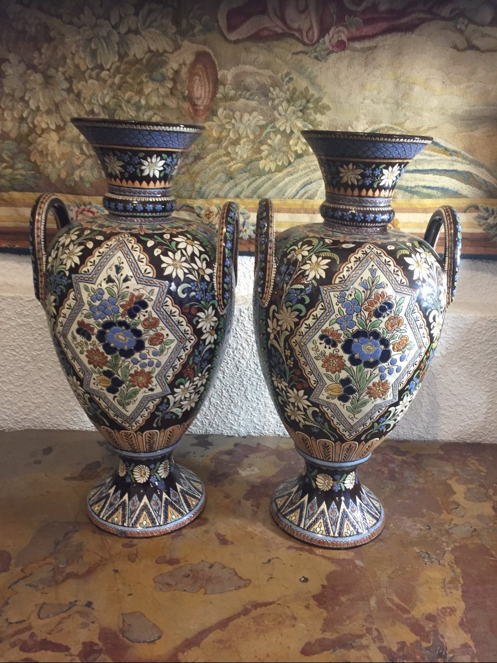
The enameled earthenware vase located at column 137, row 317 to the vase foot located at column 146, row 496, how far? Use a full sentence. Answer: The vase foot located at column 146, row 496 lies at a distance from the enameled earthenware vase located at column 137, row 317 of about 23.3 cm.
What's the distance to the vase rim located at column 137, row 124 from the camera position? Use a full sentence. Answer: The vase rim located at column 137, row 124 is at a depth of 85.7 cm.
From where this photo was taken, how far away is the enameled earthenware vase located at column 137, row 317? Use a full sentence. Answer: From where the picture was taken, the enameled earthenware vase located at column 137, row 317 is about 87.1 cm away.
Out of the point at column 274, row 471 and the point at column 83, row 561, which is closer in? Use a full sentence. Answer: Between the point at column 274, row 471 and the point at column 83, row 561, the lens is nearest to the point at column 83, row 561.
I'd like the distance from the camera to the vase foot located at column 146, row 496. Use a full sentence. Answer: The distance from the camera to the vase foot located at column 146, row 496 comes out to 98.3 cm.
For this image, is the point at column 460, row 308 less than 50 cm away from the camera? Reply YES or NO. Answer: NO
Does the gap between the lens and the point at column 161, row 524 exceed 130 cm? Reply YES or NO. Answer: NO
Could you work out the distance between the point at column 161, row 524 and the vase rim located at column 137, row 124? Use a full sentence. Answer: As the crow flies, the point at column 161, row 524 to the vase rim located at column 137, row 124 is 44.2 cm.
